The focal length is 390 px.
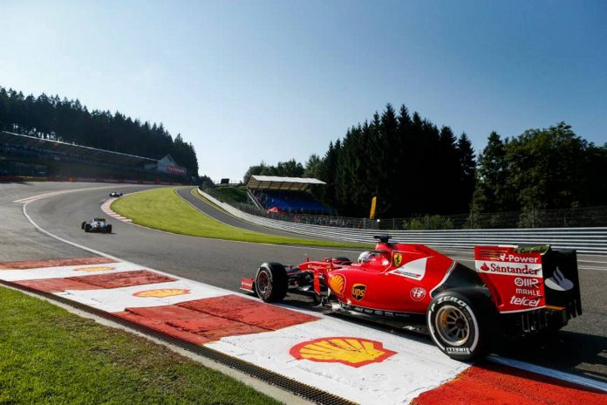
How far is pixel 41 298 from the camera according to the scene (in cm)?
797

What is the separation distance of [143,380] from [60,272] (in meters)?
8.83

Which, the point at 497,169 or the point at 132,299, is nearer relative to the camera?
the point at 132,299

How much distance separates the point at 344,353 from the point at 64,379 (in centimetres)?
320

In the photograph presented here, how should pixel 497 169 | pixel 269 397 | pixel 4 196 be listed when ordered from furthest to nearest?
1. pixel 497 169
2. pixel 4 196
3. pixel 269 397

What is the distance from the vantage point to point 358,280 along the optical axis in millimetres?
6605

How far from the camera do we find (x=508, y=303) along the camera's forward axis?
4.98m

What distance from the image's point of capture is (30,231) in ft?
70.1

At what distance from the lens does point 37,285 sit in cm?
905

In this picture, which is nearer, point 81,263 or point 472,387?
point 472,387

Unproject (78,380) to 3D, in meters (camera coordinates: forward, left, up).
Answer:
(3.92, 2.25, -1.78)

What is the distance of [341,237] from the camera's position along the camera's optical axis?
33.3m

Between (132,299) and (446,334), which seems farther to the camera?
(132,299)

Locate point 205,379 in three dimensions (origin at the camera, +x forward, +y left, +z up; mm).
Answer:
(4152, 1043, -1877)

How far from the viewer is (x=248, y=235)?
29.7 m

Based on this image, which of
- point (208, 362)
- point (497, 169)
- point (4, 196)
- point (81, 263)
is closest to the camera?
point (208, 362)

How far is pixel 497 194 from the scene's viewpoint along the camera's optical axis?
49375 millimetres

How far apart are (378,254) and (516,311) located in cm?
231

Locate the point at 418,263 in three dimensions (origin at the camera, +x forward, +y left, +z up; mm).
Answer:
(5910, -1735, -917)

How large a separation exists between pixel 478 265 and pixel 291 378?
2.91m

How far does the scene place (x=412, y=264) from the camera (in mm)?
5953

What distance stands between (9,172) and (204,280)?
85.0 m

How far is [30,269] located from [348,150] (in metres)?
54.9
